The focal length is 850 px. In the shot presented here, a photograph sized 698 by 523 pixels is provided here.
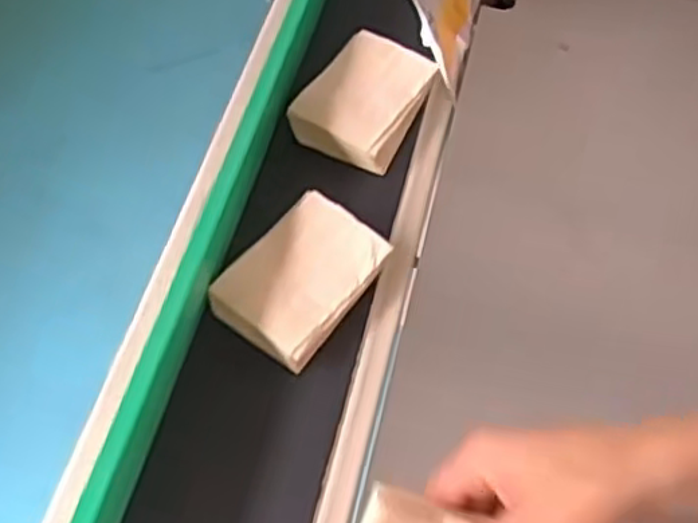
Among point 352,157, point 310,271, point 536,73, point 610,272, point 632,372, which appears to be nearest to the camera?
point 310,271

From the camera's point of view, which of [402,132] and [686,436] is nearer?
[686,436]

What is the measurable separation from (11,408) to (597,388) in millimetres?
1628

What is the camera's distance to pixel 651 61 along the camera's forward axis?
867mm

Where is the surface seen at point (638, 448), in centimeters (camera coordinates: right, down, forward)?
(13.4, 8.7, 39.7)

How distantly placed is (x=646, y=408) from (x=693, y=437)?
37.09 inches

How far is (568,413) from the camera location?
51.40 inches

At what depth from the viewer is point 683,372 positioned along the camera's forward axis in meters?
1.252

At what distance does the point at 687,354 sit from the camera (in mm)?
1228

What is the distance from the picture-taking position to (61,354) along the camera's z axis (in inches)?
92.35

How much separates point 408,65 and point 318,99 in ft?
0.269

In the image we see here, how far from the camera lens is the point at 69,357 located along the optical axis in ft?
7.777

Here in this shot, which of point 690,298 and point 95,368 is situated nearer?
point 690,298

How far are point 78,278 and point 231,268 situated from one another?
196.5 centimetres

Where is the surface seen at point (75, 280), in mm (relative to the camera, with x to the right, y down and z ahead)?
(-771, 55, 2379)

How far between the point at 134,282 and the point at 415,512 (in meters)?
2.169

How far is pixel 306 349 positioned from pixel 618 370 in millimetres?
860

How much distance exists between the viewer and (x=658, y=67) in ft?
2.873

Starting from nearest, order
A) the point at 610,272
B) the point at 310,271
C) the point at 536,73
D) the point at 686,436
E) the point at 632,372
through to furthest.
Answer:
the point at 686,436, the point at 310,271, the point at 536,73, the point at 610,272, the point at 632,372

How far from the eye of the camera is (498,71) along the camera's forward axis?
0.881 metres

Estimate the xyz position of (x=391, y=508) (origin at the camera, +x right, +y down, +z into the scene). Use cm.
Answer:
(2.1, 12.4, 42.8)

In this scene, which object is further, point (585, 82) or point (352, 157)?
point (585, 82)

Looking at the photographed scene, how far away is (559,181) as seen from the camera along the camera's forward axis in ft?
3.367
